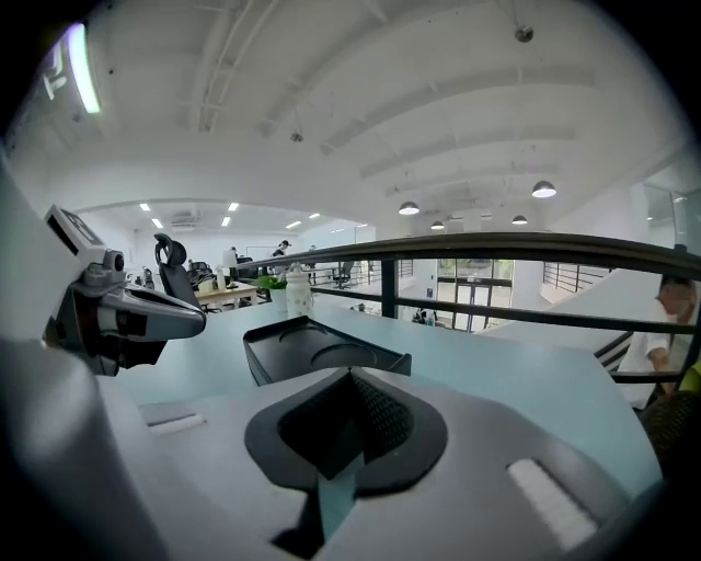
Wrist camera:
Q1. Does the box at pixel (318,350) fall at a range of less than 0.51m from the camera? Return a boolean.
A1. true

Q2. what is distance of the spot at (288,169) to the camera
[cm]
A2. 300cm

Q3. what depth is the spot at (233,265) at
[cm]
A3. 154cm

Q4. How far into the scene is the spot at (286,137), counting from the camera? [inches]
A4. 106in

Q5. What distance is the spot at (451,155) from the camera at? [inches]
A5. 120in

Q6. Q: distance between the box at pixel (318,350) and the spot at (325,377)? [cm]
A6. 16cm

